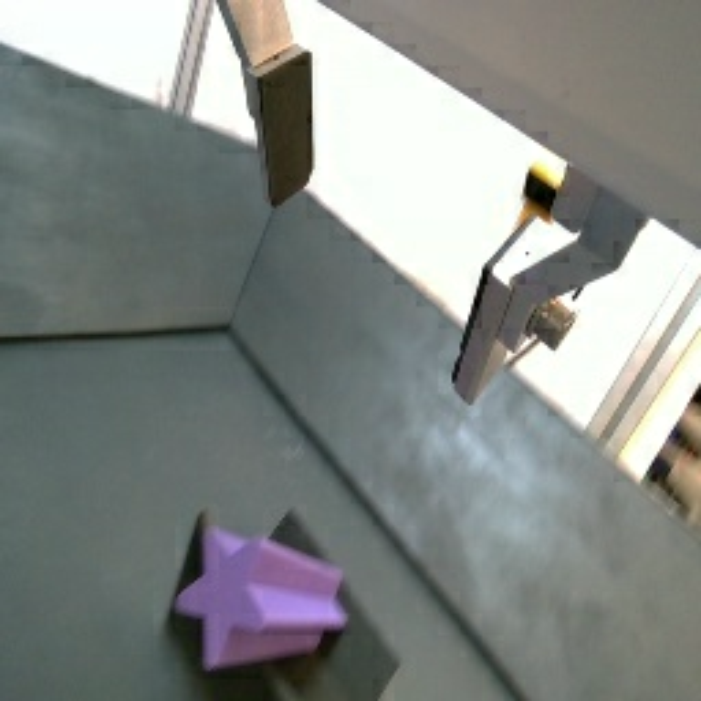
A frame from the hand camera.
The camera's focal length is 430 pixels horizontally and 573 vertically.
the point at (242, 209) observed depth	23.7 inches.
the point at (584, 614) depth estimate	15.3 inches.
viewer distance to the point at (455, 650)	15.0 inches.
